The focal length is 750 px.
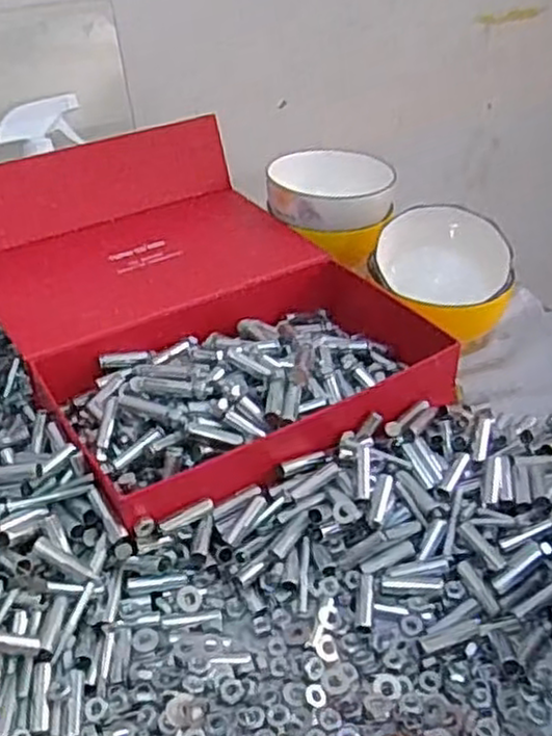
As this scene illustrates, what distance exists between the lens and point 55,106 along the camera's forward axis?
754 millimetres

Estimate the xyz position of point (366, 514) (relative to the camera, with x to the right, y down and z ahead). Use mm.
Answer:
(62, 100, 514)

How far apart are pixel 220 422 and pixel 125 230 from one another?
1.207 feet

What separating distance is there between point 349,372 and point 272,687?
0.837 feet

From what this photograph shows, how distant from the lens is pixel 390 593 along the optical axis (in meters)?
0.49

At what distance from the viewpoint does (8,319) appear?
0.63m

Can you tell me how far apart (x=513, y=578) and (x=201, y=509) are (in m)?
0.21

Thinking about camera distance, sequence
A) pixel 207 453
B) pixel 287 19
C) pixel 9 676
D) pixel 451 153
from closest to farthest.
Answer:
pixel 9 676
pixel 207 453
pixel 287 19
pixel 451 153

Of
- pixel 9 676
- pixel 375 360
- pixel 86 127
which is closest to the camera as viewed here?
pixel 9 676

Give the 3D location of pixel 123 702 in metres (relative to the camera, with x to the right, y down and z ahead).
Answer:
(-0.089, 0.194, 0.428)

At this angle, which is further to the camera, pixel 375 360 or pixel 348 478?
pixel 375 360

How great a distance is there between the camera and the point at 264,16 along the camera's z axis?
92.2cm

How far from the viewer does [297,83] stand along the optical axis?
97.9 centimetres

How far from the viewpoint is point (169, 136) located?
0.81 metres

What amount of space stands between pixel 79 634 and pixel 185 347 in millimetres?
260

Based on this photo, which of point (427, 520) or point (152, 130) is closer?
point (427, 520)

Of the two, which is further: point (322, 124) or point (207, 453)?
point (322, 124)

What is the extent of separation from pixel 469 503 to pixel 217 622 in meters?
0.19

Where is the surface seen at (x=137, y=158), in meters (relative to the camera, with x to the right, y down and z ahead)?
(-0.146, -0.220, 0.800)

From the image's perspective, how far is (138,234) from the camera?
2.695ft

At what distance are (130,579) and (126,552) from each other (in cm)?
1.8

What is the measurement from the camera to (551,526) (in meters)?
0.52

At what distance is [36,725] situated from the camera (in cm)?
41.3
